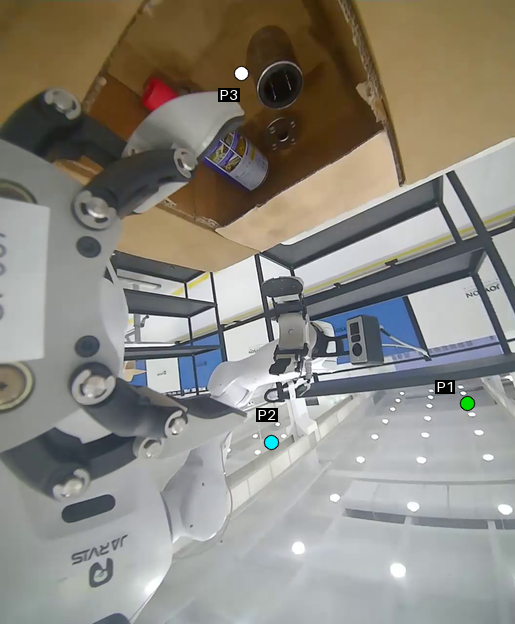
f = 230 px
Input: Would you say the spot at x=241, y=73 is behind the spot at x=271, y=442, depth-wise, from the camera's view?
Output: No
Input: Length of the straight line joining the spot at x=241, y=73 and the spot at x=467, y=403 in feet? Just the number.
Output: 22.3
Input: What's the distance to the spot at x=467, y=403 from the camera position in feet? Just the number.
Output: 15.2
